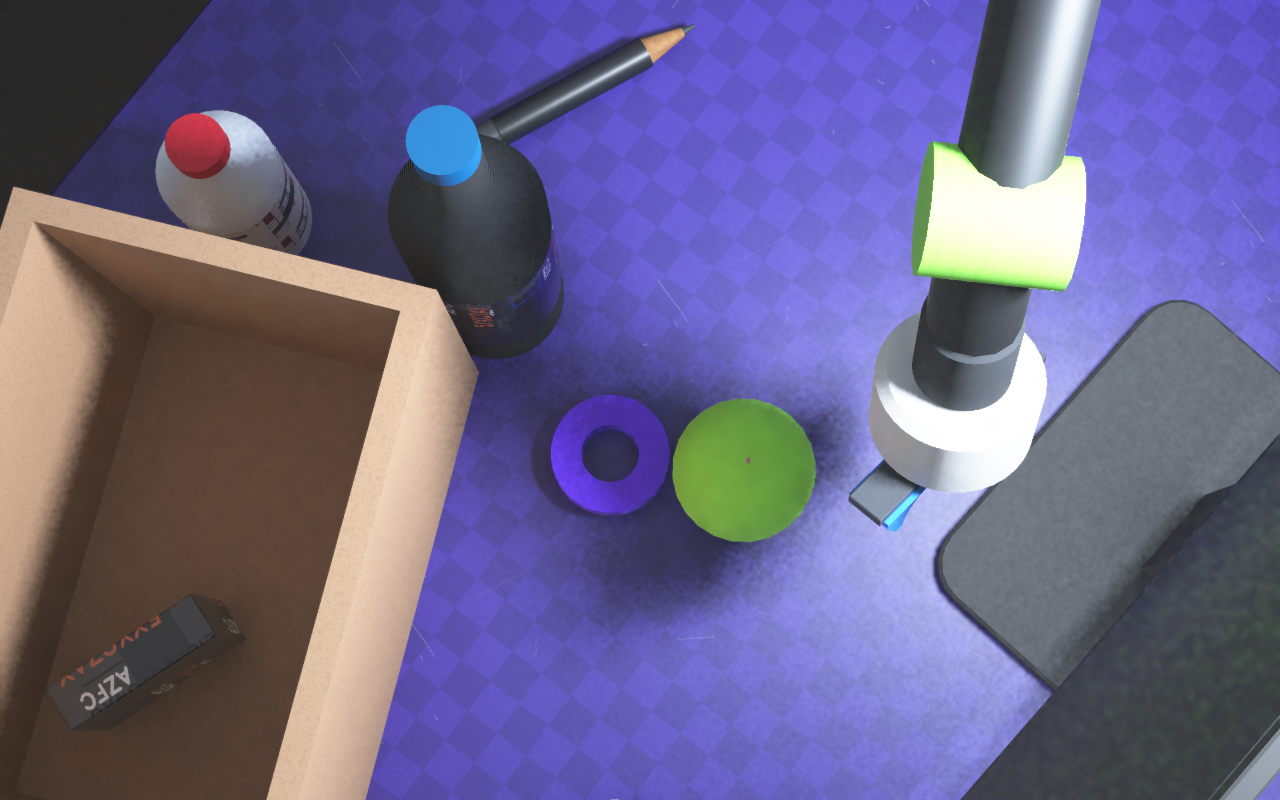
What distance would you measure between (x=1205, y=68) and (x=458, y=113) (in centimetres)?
51.8

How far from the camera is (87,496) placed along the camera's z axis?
103.2cm

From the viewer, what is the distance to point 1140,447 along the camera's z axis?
3.457 feet

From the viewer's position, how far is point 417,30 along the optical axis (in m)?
1.103

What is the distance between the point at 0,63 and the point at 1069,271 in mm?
1008

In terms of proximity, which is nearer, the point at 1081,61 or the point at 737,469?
the point at 1081,61

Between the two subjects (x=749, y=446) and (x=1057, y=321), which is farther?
(x=1057, y=321)

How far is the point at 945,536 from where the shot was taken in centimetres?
105.6

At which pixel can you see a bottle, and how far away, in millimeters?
[232, 182], 958 millimeters

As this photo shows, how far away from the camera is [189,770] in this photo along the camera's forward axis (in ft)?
3.394

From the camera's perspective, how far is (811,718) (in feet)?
3.415

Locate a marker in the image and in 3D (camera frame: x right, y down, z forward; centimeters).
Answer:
[580,86], at (-3.4, -17.9, 107.8)

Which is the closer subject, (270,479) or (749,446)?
(749,446)

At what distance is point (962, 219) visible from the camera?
0.694 m

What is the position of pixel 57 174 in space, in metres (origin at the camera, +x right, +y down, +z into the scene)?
(-0.509, -0.197, 1.650)

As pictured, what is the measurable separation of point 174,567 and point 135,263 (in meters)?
0.216

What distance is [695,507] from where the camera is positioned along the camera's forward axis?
3.301 feet

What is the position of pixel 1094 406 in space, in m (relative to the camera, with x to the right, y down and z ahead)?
(0.255, 0.004, 1.057)

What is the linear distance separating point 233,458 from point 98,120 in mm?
697
